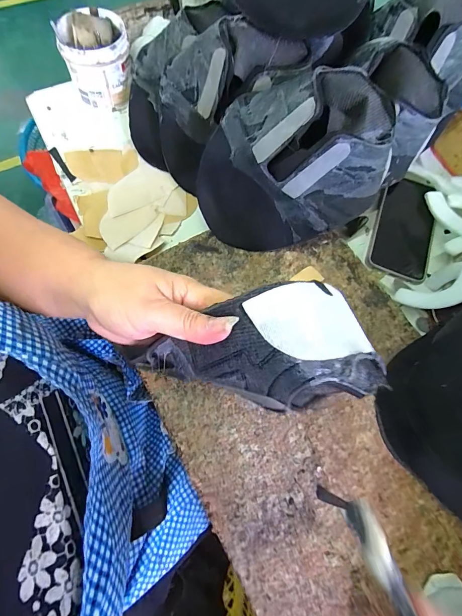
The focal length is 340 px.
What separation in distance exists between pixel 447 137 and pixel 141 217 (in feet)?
1.556

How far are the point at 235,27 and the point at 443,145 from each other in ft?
1.199

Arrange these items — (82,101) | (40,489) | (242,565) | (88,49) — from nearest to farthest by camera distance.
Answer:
1. (40,489)
2. (242,565)
3. (88,49)
4. (82,101)

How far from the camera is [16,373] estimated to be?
0.690 ft

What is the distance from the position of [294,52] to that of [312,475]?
0.457m

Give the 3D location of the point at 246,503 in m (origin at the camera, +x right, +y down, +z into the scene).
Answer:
(0.014, 0.179, 0.335)

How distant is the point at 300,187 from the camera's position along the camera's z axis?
36.6cm

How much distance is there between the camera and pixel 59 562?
0.642 feet

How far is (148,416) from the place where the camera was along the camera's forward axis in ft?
1.477

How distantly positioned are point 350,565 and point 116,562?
21.3 centimetres

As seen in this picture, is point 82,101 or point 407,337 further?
point 82,101

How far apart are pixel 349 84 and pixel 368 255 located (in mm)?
211

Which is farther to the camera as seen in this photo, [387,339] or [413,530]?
[387,339]

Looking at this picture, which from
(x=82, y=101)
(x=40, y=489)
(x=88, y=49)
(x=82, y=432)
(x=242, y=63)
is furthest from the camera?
(x=82, y=101)

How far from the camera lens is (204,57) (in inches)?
14.63

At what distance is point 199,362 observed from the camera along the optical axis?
245mm

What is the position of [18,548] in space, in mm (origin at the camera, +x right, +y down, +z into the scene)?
(-108, 121, 180)

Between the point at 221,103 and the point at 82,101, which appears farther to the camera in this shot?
the point at 82,101

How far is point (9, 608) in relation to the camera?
16.9 cm

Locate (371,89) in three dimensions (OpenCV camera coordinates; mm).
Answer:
(142, -224, 335)

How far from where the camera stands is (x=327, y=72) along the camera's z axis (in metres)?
0.338

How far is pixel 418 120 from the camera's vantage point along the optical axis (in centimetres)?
38.2

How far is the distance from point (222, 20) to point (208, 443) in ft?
1.494
